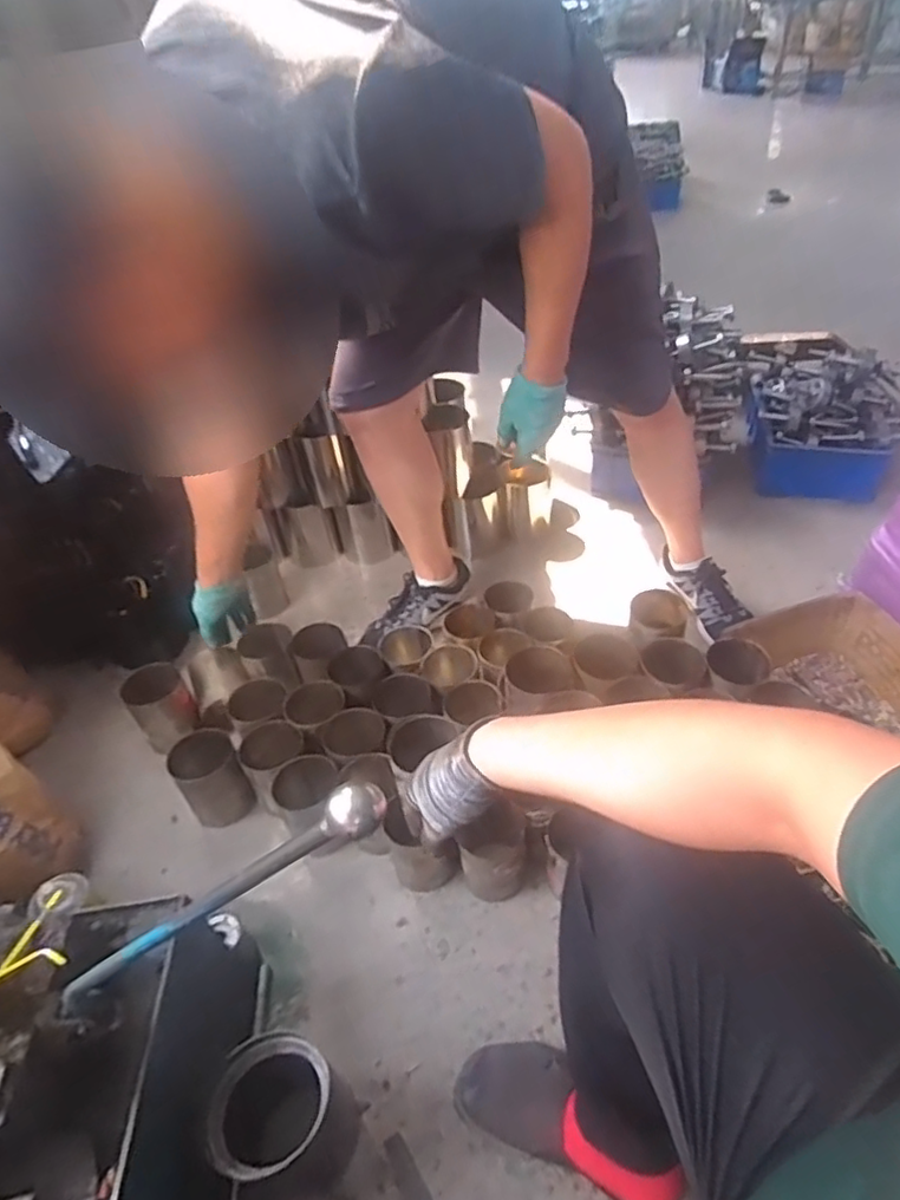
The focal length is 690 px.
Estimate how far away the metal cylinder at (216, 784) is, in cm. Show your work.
Opposite edges: (189, 734), (233, 824)
Real span ≈ 15.5 cm
Span in pixels = sqrt((233 - 189)^2 + (824 - 734)^2) = 100 px
Depth = focal length * real span / span in pixels = 690 * 15.5 / 100 = 107.0 cm
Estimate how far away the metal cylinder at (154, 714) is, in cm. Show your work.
Opposite edges: (139, 668), (183, 738)
Real span ≈ 13.9 cm
Span in pixels = sqrt((183 - 139)^2 + (738 - 668)^2) = 83 px
Depth = focal length * real span / span in pixels = 690 * 13.9 / 83 = 115.6 cm
